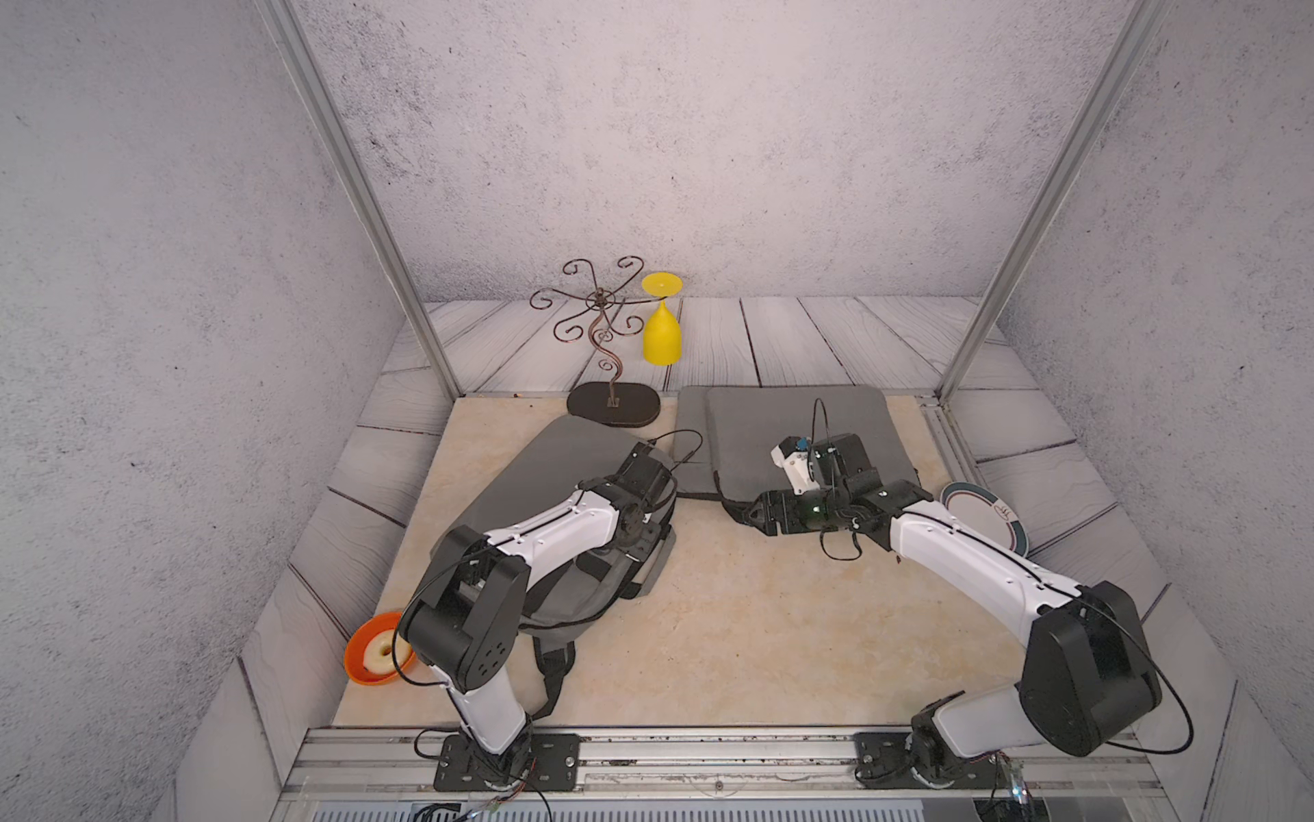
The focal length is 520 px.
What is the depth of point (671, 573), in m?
0.938
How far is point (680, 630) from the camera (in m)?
0.876
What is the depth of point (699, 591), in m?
0.922
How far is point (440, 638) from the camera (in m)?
0.476
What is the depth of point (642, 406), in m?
1.199
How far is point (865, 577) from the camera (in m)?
0.937
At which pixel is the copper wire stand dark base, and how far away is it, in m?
(611, 403), 1.191 m
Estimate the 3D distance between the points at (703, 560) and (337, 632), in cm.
61.8
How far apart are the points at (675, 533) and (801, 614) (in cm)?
26.9
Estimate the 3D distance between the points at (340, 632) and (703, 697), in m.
0.598
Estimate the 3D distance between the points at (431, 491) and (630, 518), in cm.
59.6
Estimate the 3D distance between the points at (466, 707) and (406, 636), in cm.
12.3
